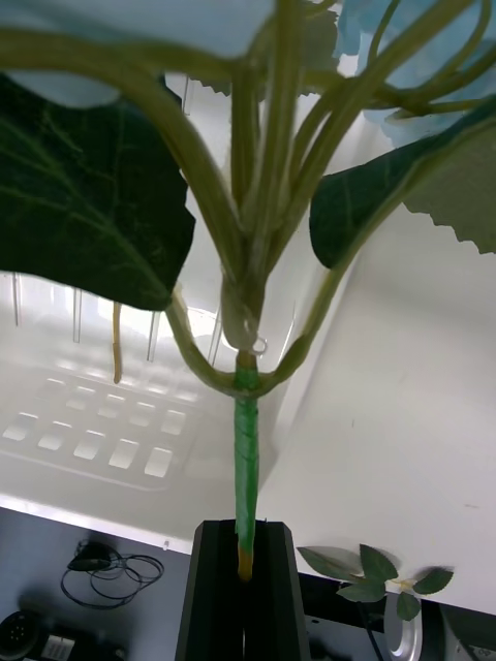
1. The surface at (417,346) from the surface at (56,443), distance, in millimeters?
They're about 273 millimeters apart.
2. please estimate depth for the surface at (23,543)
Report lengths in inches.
Around 75.7 inches.
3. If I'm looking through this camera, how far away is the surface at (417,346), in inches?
About 12.0 inches.
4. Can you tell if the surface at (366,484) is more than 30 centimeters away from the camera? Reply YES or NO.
YES
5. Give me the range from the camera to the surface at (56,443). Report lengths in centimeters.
Around 28.5 centimeters.
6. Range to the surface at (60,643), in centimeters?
Somewhere near 215.0 centimeters.
